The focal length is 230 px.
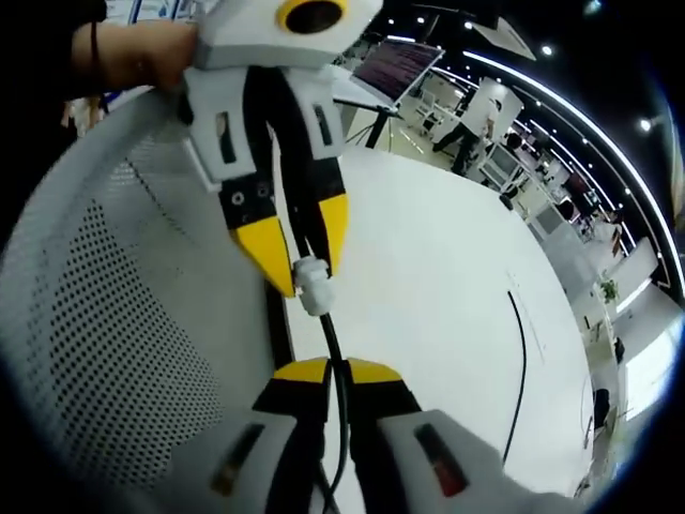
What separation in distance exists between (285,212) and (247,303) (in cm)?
16.6

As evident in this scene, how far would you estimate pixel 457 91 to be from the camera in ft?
12.832

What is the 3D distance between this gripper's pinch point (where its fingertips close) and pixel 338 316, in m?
0.153

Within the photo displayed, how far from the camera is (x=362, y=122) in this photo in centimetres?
213.1

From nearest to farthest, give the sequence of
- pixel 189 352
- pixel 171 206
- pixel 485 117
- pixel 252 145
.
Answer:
1. pixel 252 145
2. pixel 189 352
3. pixel 171 206
4. pixel 485 117

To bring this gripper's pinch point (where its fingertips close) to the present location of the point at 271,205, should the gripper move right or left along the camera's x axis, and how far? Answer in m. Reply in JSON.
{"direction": "left", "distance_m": 0.037}

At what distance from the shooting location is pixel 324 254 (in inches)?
5.01

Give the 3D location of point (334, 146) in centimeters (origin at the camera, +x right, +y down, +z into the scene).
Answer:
(-0.4, -6.2, 11.2)

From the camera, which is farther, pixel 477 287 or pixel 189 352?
pixel 477 287

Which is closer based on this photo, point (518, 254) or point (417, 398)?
point (417, 398)

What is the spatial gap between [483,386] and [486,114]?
407.3 centimetres

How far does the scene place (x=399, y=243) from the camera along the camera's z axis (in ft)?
1.313

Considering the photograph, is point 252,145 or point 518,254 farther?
point 518,254

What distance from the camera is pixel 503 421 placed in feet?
0.792

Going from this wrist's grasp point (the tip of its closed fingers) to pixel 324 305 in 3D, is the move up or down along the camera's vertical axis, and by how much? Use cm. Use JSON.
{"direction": "up", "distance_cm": 3.8}

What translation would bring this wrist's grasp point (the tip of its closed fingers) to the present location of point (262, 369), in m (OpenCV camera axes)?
(-0.089, 0.056, 0.086)

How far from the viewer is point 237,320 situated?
0.759 feet

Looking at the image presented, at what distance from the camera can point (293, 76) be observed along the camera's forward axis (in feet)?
0.277

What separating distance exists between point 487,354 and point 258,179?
1.389 feet

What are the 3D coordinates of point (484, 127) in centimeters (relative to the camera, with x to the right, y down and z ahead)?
(233.1, -217.2, 270.2)

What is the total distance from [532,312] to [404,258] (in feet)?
1.483

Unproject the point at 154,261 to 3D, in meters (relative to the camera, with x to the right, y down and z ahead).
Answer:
(-0.249, 0.002, 0.224)

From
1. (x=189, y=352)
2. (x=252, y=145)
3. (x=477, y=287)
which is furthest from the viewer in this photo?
(x=477, y=287)

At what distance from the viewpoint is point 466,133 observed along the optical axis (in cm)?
303.1

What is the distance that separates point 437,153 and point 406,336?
14.565 feet

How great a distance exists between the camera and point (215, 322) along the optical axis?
0.219 metres

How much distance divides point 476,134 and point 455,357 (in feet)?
13.008
